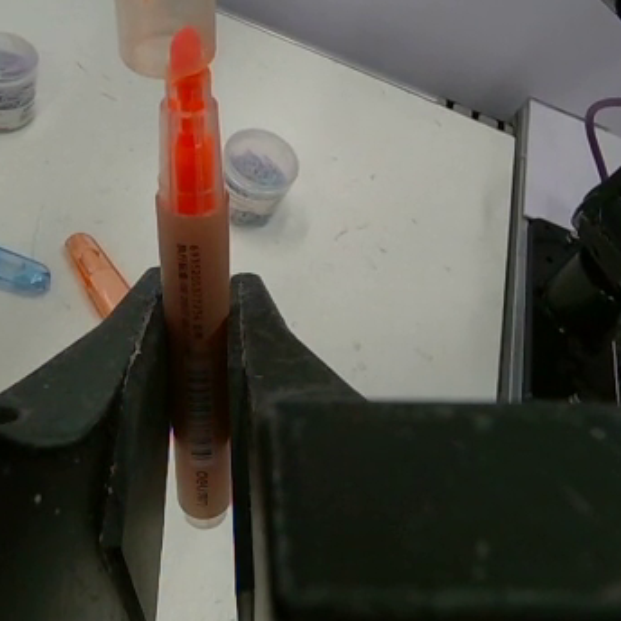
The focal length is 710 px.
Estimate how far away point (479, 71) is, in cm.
76.3
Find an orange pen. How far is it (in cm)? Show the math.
Position in the image: (190, 201)
Endpoints: (162, 279), (227, 275)
Apparent span = sqrt((227 - 162)^2 + (279 - 275)^2) = 65 px
Physical span ≈ 1.0 cm
Distance = focal length * physical span / apparent span = 710 * 1.0 / 65 = 10.9 cm
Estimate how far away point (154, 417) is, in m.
0.10
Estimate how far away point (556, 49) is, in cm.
72.4
